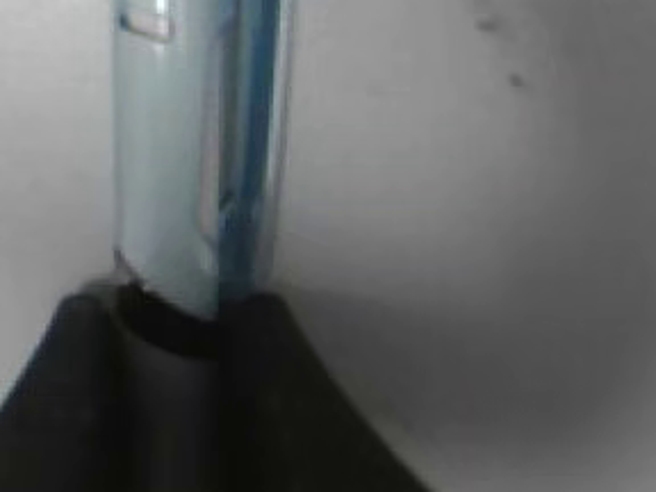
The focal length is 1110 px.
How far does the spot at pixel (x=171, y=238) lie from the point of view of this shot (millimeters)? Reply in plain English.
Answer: From where the picture was taken, the spot at pixel (x=171, y=238) is about 100 mm away.
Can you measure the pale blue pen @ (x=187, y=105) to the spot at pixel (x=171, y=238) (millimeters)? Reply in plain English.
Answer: The distance from the pale blue pen @ (x=187, y=105) to the spot at pixel (x=171, y=238) is 13 mm.
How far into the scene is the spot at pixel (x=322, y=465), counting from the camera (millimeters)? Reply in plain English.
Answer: From the viewpoint of this photo, the spot at pixel (x=322, y=465) is 87 mm away.
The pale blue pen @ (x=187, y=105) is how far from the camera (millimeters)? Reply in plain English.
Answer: From where the picture was taken, the pale blue pen @ (x=187, y=105) is about 95 mm away.
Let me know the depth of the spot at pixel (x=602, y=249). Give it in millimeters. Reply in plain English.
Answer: In camera coordinates, the spot at pixel (x=602, y=249) has a depth of 111 mm.
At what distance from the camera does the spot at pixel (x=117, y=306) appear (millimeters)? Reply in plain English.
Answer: Looking through the camera, the spot at pixel (x=117, y=306) is about 109 mm away.
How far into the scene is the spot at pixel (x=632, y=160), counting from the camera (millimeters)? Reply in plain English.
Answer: Along the camera's viewing axis, the spot at pixel (x=632, y=160) is 107 mm out.
